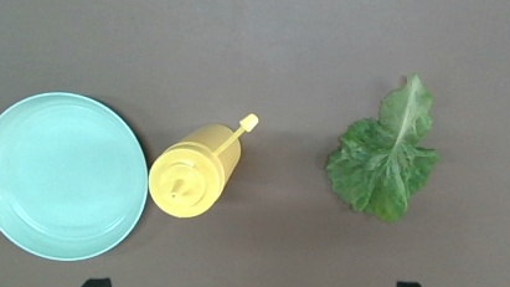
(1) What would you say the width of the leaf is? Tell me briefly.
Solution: Somewhere near 10.9 centimeters.
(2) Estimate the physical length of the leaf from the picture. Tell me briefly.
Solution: 16.3 centimeters.
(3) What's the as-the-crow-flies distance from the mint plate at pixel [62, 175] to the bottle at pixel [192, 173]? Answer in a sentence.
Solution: My estimate is 25.8 centimeters.
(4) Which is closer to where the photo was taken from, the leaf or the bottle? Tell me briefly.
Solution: The bottle, it seems.
